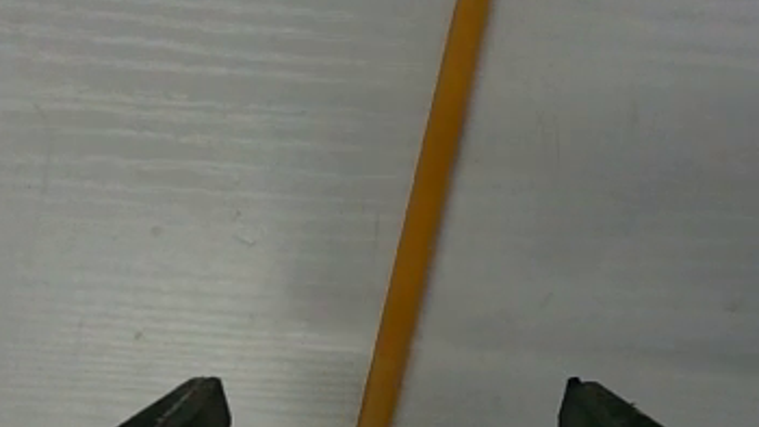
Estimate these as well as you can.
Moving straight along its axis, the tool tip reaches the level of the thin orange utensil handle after 31 mm.
